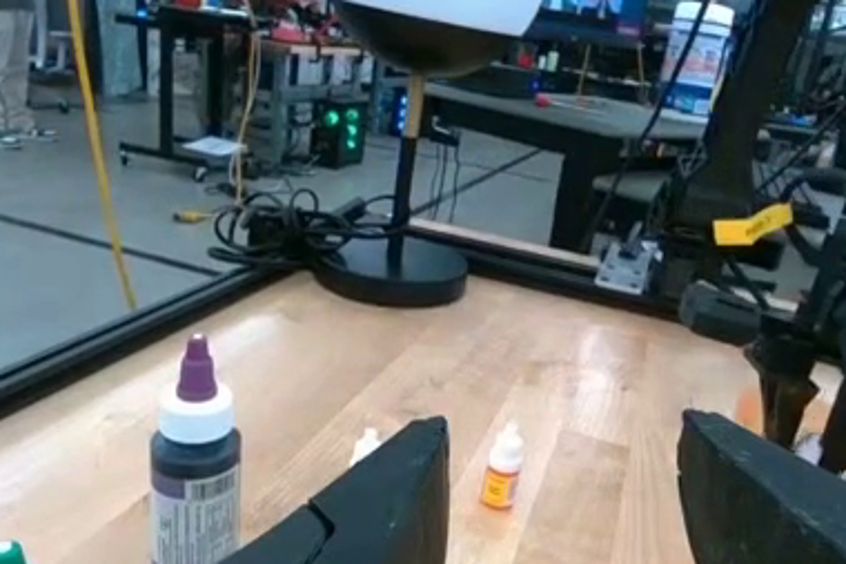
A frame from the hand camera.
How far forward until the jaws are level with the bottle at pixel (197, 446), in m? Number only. 0.144
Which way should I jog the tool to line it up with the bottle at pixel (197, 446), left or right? left
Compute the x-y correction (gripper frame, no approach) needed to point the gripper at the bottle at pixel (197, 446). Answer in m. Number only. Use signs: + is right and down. -0.124, 0.089
